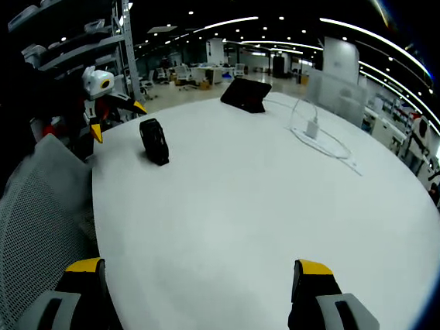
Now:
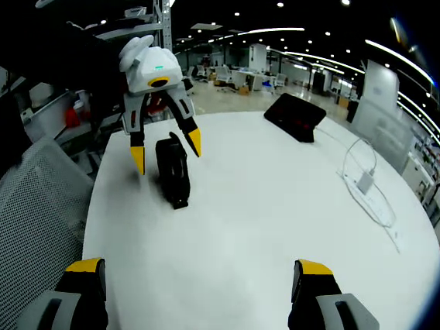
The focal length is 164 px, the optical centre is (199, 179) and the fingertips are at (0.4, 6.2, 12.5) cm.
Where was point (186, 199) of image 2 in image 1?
[167, 157]
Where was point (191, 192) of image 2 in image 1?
[170, 153]
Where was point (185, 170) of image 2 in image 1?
[163, 138]
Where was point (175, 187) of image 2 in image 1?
[158, 152]
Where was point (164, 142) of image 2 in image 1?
[145, 122]
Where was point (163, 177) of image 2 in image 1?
[148, 147]
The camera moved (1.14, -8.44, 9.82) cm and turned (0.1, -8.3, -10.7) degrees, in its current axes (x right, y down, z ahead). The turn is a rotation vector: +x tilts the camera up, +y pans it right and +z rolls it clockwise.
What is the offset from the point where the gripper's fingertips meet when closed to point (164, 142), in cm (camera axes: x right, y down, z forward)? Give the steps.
Match in image 1: (145, 122)
Lens distortion: too large to triangulate
Estimated depth ≈ 26.0 cm
Right of the camera ≈ -5.7 cm
Down from the camera ≈ -6.0 cm
Offset = (right, down, depth) - fingertips = (-5.7, -6.0, 26.0) - (0.4, 6.2, 12.5) = (-6.1, -12.2, 13.5) cm
Between the fingers? no
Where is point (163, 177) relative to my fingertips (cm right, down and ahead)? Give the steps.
Match in image 1: (148, 147)
Lens distortion: too large to triangulate
Estimated depth ≈ 26.9 cm
Right of the camera = (x - centre x) × depth / focal length = (163 - 199) × 26.9 / 164 = -5.9 cm
Down from the camera = (y - centre y) × depth / focal length = (177 - 179) × 26.9 / 164 = -0.3 cm
Offset = (right, down, depth) - fingertips = (-5.9, -0.3, 26.9) - (0.4, 6.2, 12.5) = (-6.3, -6.5, 14.4) cm
Between the fingers? no
